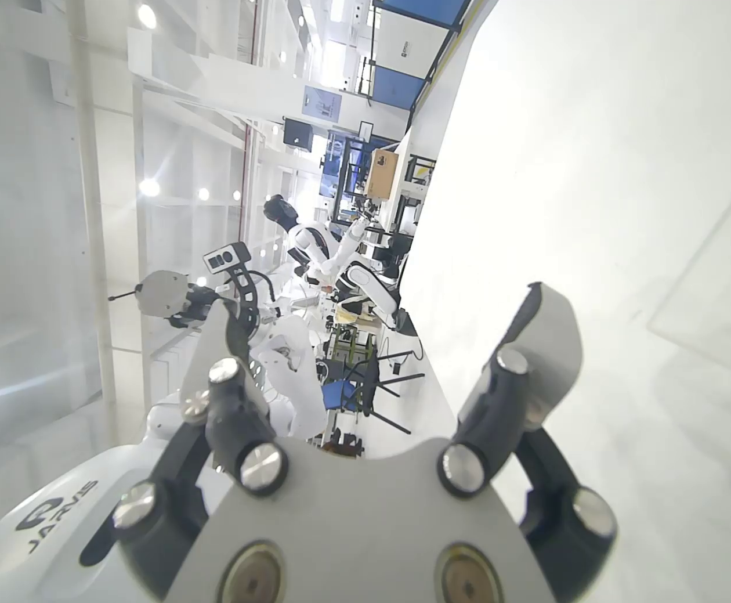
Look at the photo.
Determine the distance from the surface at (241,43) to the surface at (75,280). About 4.49 meters
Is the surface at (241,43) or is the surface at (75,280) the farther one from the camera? The surface at (241,43)
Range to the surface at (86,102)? About 2.73 meters
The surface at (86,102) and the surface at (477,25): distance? About 4.04 meters
